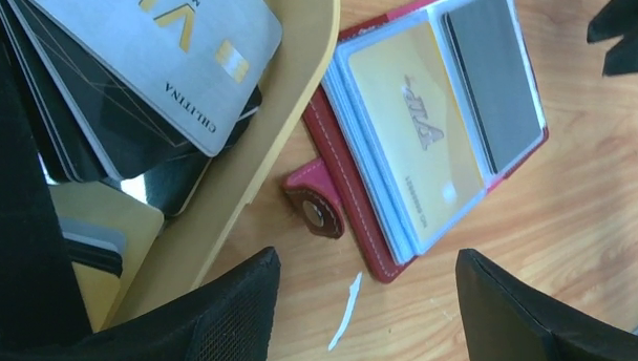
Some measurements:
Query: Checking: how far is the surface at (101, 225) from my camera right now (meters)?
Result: 0.121 meters
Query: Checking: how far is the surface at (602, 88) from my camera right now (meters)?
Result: 0.326 meters
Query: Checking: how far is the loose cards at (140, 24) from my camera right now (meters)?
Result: 0.116 meters
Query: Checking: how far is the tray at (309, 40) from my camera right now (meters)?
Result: 0.141 meters
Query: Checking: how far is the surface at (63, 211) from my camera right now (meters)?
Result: 0.117 meters
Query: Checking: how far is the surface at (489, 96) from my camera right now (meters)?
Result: 0.229 meters
